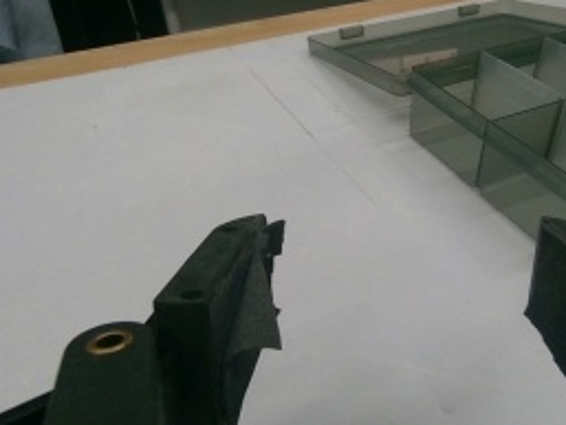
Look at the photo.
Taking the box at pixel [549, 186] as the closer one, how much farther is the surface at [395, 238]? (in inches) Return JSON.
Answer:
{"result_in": 1.4}
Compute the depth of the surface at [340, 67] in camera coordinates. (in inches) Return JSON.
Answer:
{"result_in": 13.4}
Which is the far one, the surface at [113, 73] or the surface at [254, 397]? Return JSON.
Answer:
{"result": "surface at [113, 73]"}
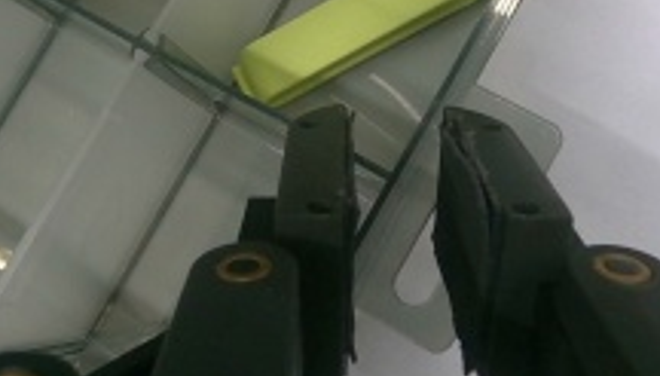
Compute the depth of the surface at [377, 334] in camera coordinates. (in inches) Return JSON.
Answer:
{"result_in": 5.6}
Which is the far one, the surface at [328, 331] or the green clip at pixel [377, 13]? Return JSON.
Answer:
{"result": "green clip at pixel [377, 13]"}
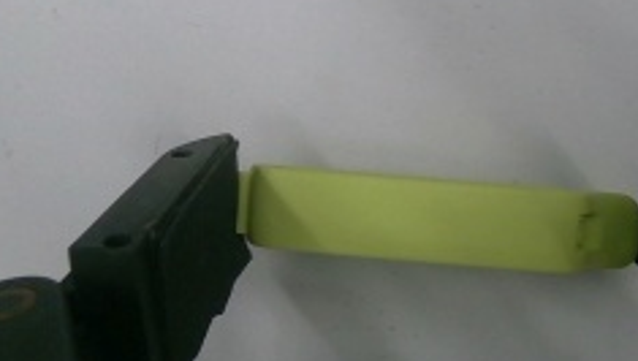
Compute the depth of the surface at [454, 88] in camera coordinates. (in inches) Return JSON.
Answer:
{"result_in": 4.5}
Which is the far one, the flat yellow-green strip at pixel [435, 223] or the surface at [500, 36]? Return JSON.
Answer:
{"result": "surface at [500, 36]"}
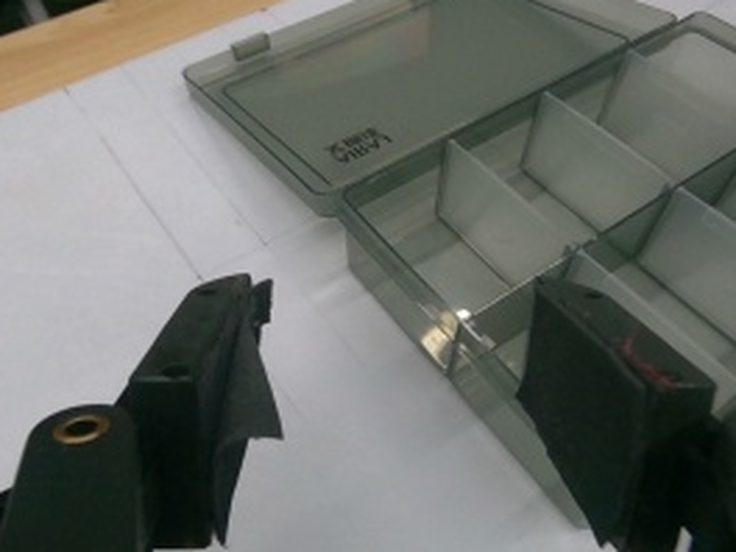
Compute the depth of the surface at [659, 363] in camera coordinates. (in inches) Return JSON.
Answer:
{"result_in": 3.1}
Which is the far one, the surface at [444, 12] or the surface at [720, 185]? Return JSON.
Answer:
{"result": "surface at [444, 12]"}
